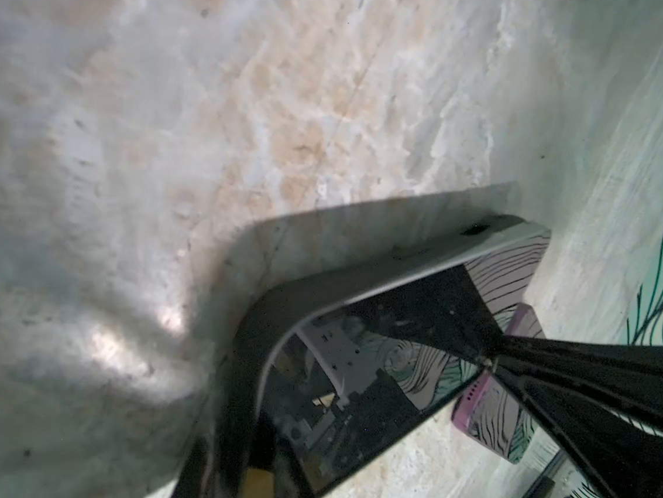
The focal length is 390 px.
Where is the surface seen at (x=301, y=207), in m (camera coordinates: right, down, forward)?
(-0.008, -0.009, 0.094)

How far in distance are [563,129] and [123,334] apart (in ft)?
0.683

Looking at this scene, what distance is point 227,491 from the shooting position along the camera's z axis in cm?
9.5

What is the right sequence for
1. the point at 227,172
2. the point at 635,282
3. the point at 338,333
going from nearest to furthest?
the point at 227,172 → the point at 338,333 → the point at 635,282

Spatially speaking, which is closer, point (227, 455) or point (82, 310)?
point (82, 310)

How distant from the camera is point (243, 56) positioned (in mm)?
70

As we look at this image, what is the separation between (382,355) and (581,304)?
29.5 cm

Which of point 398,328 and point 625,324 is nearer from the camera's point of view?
point 398,328

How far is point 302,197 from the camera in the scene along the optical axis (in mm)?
93

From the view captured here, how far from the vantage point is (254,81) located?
0.241 ft

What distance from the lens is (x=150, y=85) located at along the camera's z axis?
0.058 metres

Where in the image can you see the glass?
[371,375]

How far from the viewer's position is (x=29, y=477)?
6.3cm

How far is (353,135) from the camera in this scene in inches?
3.91

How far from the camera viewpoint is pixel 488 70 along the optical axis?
13.9 cm

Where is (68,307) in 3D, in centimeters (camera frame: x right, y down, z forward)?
(-4.4, 1.0, 5.9)

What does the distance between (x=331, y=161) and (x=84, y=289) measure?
2.40 inches

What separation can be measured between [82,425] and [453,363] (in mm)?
137
